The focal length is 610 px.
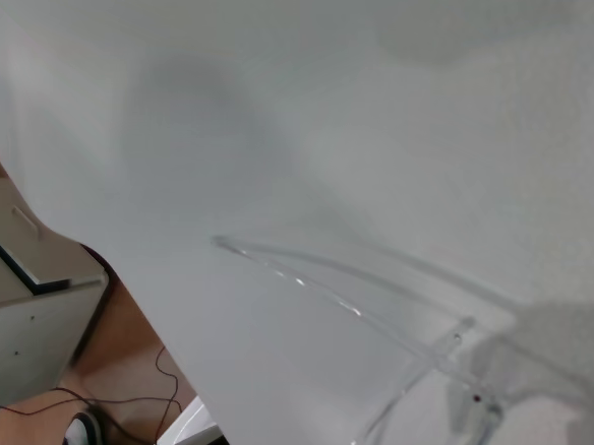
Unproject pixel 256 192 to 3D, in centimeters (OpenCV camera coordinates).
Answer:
(-1.8, -1.3, 27.5)

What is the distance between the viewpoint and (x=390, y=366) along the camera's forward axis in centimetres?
24.8

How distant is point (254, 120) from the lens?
27.4 centimetres

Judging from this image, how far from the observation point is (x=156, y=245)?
30.5 centimetres

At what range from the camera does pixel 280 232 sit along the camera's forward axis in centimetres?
27.1

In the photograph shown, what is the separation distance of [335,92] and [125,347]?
112.0 cm

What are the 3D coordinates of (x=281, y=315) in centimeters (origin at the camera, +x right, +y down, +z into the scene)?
(-0.7, 4.1, 27.2)

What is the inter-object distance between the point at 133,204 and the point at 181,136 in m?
0.04

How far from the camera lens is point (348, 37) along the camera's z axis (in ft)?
0.81

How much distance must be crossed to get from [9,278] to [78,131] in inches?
34.87

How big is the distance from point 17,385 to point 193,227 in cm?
114.2

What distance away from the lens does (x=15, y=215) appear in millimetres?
1246

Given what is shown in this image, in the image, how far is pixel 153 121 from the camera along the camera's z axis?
30.2cm

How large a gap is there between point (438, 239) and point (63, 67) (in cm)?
21.9

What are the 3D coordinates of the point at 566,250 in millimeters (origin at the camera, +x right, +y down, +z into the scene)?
(93, 10, 213)

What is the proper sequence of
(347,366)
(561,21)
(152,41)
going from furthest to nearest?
(152,41) → (347,366) → (561,21)

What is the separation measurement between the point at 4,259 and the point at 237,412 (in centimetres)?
100.5

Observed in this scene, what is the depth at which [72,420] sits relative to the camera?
1.32 m

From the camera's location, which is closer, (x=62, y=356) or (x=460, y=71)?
(x=460, y=71)

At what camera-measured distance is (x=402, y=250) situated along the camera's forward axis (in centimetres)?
24.3

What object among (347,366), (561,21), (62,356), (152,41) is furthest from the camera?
(62,356)

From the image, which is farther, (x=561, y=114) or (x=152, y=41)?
(x=152, y=41)

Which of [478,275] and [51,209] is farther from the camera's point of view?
[51,209]
